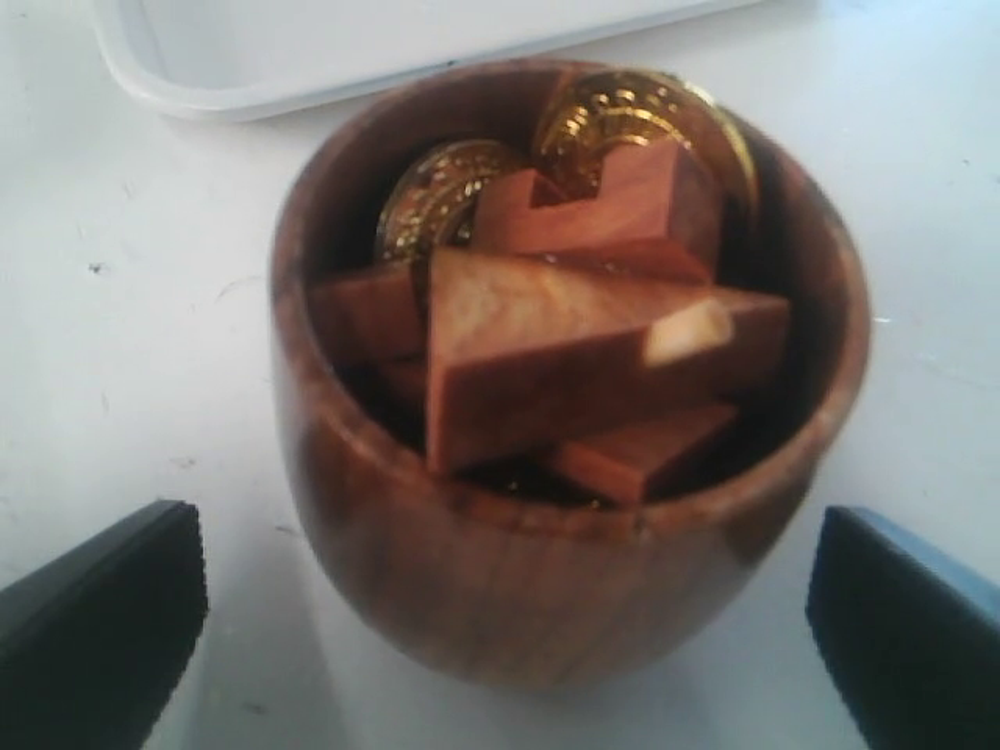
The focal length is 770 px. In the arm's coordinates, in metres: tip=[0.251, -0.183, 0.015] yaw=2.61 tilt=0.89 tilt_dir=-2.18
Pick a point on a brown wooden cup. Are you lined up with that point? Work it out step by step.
Brown wooden cup: at (494, 586)
Going straight down, the gripper lands at: (509, 545)
Offset right in the image ≈ -0.007 m
Offset up in the image ≈ -0.016 m
Image right, in the arm's axes = (cos(yaw), sin(yaw)) = (cos(2.61), sin(2.61)) = (-0.862, 0.507)
Image up, in the arm's axes = (-sin(yaw), cos(yaw)) = (-0.507, -0.862)
Move = offset right · image right + offset up · image up = -0.007 · (-0.862, 0.507) + (-0.016) · (-0.507, -0.862) = (0.014, 0.010) m
New position = tip + move = (0.251, -0.183) + (0.014, 0.010) = (0.265, -0.173) m
Distance to move = √(0.014² + 0.010²) = 0.017 m
Lined up (within 0.02 m)? 0.017 < 0.02, so yes
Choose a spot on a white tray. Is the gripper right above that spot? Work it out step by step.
White tray: at (196, 58)
Going straight down, the gripper lands at: (509, 545)
Offset right in the image ≈ -0.081 m
Offset up in the image ≈ 0.136 m
Image right, in the arm's axes = (cos(yaw), sin(yaw)) = (cos(2.61), sin(2.61)) = (-0.862, 0.507)
Image up, in the arm's axes = (-sin(yaw), cos(yaw)) = (-0.507, -0.862)
Move = offset right · image right + offset up · image up = -0.081 · (-0.862, 0.507) + 0.136 · (-0.507, -0.862) = (0.001, -0.158) m
New position = tip + move = (0.251, -0.183) + (0.001, -0.158) = (0.252, -0.341) m
Distance to move = √(0.001² + (-0.158)²) = 0.158 m
Lined up (within 0.02 m)? 0.158 ≥ 0.02, so no
